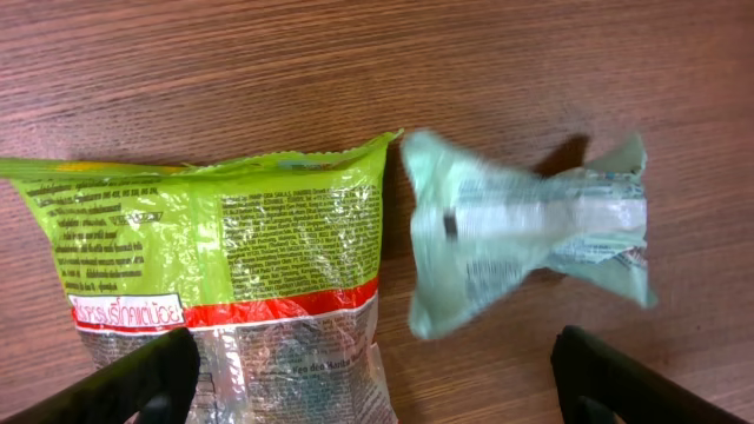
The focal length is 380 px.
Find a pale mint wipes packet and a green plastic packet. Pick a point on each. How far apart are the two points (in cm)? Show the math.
Pale mint wipes packet: pixel (507, 223), depth ≈ 15.7 cm
Green plastic packet: pixel (224, 249), depth ≈ 13.2 cm
Difference in the image plane ≈ 10.6 cm
Depth difference = 15.7 - 13.2 = 2.5 cm
Total distance = √(difference in the image plane² + depth difference²) = √(10.6² + 2.5²) = 10.9 cm
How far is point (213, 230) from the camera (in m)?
0.13
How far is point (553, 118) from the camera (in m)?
0.19
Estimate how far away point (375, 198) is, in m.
0.14
